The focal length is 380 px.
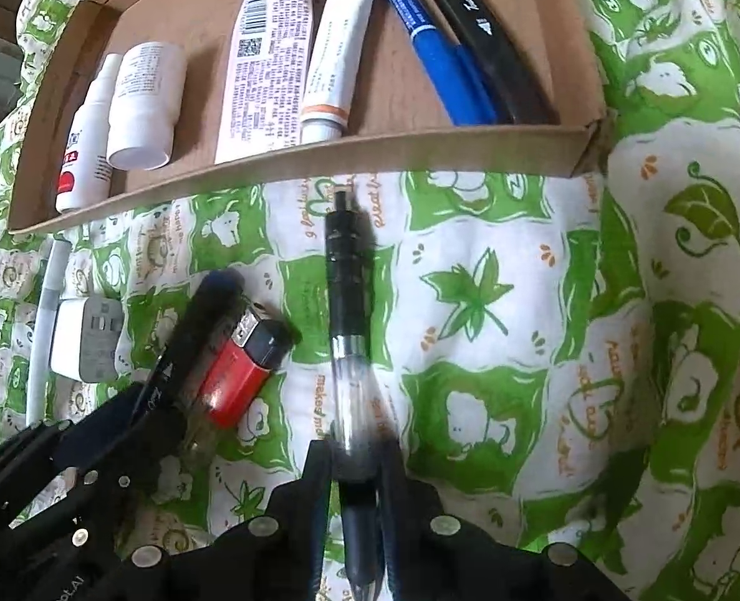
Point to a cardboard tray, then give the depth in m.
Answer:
(418,147), 0.093 m

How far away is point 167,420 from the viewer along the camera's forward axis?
134 millimetres

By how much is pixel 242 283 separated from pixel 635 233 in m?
0.129

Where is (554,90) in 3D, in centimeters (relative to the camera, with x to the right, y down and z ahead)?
(5.7, -6.8, 9.7)

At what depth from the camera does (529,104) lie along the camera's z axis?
0.308 ft

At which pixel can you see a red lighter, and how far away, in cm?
[237,377], 12.9 cm

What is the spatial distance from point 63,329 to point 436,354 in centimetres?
20.1

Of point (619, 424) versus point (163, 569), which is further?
point (619, 424)

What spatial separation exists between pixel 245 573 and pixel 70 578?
0.233ft

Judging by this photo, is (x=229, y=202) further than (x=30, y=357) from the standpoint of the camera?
No

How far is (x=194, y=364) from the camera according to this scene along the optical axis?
142mm

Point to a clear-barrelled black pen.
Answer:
(346, 306)

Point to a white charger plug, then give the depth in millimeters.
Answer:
(85,337), 158 millimeters

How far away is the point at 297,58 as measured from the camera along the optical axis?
0.123 metres

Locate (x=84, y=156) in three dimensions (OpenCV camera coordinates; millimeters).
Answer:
(-141, -79, 144)

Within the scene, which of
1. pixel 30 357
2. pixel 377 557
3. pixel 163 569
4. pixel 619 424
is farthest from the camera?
pixel 30 357

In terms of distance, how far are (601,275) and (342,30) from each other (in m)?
0.115

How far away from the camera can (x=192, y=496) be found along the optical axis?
138 millimetres

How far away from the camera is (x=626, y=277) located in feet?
0.246

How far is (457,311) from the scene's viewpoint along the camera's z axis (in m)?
0.108

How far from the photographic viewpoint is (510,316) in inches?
4.06
